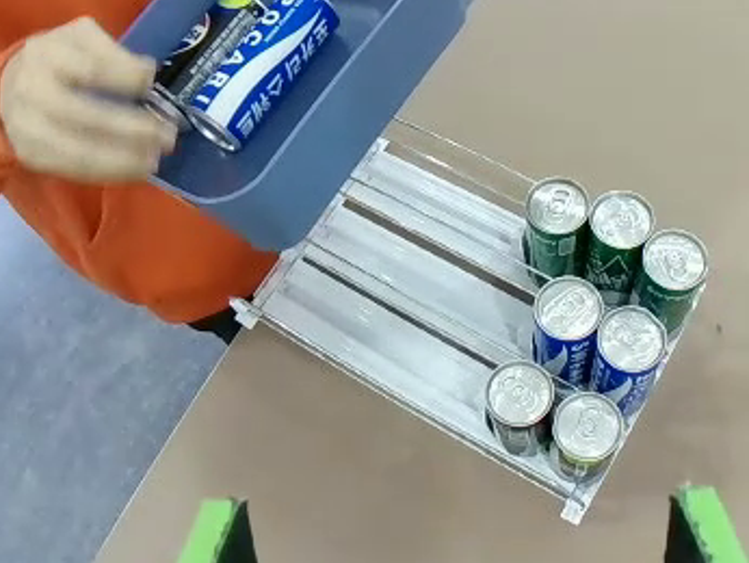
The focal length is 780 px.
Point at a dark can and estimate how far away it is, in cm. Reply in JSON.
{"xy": [620, 217], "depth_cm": 60.2}
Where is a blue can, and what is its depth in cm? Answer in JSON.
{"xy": [297, 22], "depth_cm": 56.0}
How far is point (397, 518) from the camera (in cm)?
65.7
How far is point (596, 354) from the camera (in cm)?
57.3
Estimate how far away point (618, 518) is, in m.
0.640
